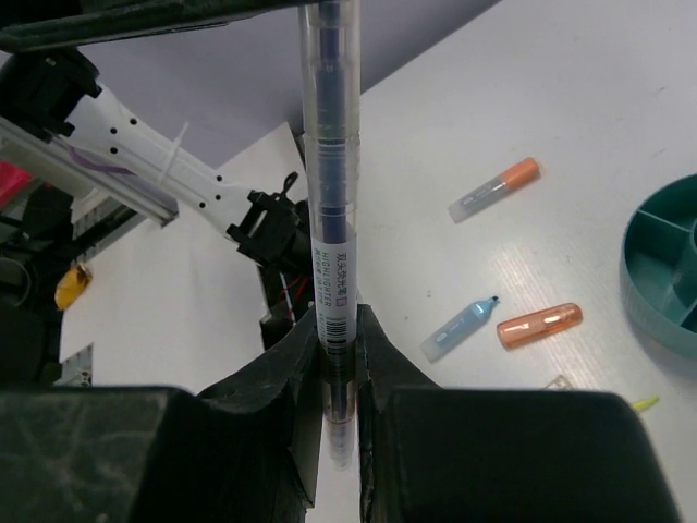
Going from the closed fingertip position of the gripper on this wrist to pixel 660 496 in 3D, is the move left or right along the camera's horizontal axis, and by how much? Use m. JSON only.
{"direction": "right", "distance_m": 0.026}

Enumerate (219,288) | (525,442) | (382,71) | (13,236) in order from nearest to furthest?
(525,442) → (219,288) → (382,71) → (13,236)

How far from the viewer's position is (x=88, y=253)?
926mm

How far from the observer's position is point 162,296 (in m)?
0.745

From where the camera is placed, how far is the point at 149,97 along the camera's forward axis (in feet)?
2.205

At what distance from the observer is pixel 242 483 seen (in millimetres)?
57

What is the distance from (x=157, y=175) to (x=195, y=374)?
0.324 meters

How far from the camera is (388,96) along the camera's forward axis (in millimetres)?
697

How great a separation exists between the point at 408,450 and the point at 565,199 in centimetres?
52.1

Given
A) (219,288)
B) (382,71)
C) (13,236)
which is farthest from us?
(13,236)

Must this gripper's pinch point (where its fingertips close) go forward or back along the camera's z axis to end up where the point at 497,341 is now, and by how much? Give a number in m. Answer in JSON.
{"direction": "forward", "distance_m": 0.312}

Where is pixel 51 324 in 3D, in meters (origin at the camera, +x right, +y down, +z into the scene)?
(-1.234, 0.265, 1.703)

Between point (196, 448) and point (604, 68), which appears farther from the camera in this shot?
point (604, 68)

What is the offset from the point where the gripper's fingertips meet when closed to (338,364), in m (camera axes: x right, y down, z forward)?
(0.001, 0.009, -0.034)

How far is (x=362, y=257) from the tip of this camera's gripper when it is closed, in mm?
440

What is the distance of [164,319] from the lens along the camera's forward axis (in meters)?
0.719

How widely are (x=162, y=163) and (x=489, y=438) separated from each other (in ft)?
1.595

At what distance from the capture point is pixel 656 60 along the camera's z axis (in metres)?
0.509

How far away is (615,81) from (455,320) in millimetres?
359

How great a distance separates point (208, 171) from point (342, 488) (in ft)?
1.254

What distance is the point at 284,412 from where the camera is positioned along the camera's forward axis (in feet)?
0.232

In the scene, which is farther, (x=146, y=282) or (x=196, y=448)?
(x=146, y=282)

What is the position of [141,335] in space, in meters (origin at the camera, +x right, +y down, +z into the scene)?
(-0.373, 0.132, 0.731)

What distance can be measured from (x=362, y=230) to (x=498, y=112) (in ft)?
0.810

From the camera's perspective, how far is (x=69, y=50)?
0.390 metres

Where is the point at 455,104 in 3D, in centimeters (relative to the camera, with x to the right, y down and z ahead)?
(14.3, -22.6, 62.5)
